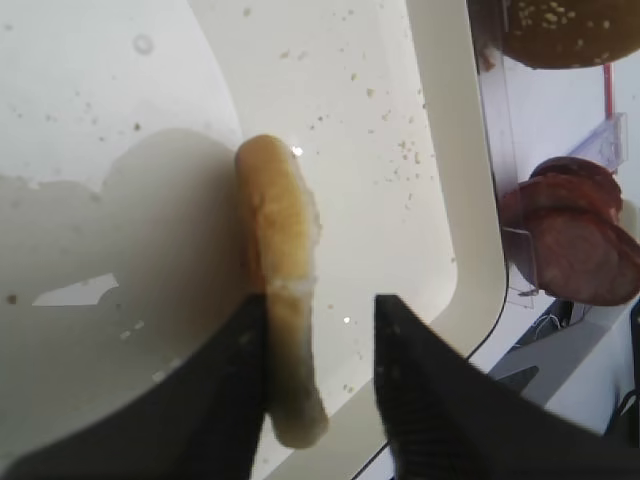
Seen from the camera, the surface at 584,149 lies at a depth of 33.2 cm.
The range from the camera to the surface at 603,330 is 37.1 cm.
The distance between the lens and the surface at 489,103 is 21.9 cm.
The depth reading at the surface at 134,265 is 15.5 cm.
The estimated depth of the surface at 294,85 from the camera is 18.1 cm.
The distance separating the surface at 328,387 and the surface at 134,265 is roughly 10.8 cm.
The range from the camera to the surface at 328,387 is 21.9 cm.
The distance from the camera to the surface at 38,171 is 13.5 cm.
